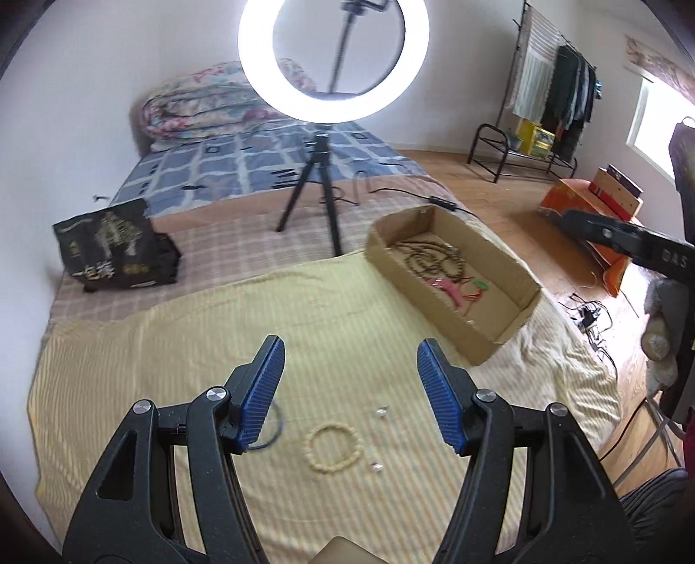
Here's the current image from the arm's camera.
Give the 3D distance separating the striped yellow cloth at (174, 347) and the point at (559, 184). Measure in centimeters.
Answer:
I get 191.6 cm.
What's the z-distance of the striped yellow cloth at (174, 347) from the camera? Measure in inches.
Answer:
About 11.3 in.
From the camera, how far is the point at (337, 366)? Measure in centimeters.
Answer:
The camera is 30.5 cm from the point at (337, 366).
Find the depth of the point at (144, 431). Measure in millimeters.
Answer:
49 mm from the camera.
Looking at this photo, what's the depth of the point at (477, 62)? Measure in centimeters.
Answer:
The point at (477, 62) sits about 138.7 cm away.
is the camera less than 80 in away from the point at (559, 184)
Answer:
Yes.
